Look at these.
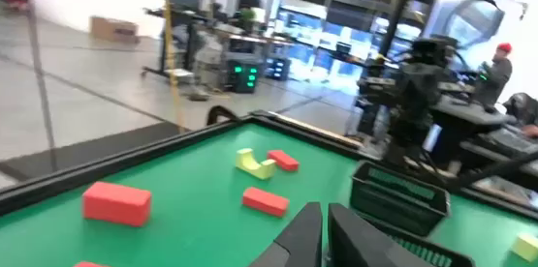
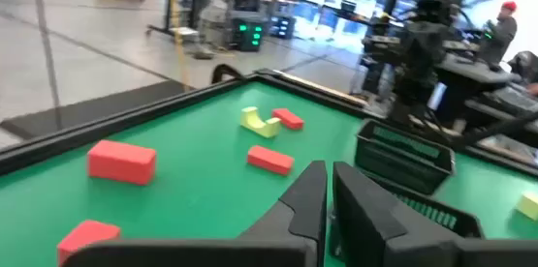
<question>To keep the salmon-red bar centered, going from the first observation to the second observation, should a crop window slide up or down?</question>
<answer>up</answer>
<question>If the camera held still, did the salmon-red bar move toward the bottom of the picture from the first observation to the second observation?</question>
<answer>no</answer>
